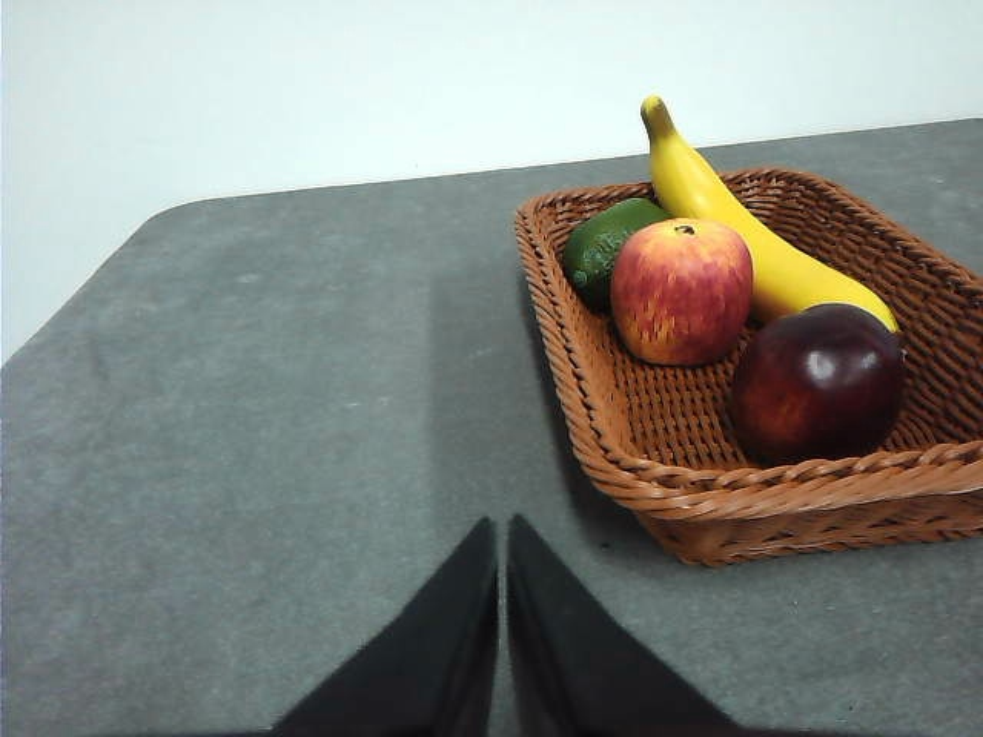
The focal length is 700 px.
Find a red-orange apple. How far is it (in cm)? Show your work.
Position in the image: (684, 272)
Endpoints: (681, 218), (681, 364)
Size in the image = 364 - 218 = 146 px
True size: about 7.2 cm
Distance from the camera = focal length * true size / size in the image = 700 * 7.2 / 146 = 34.5 cm
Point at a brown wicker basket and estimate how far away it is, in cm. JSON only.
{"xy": [653, 441], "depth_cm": 31.1}
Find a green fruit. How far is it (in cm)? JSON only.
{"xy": [595, 241], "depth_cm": 38.9}
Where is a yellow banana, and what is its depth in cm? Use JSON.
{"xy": [793, 283], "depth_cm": 34.8}
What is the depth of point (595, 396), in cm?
25.1
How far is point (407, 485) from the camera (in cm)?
31.5
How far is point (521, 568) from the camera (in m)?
0.10
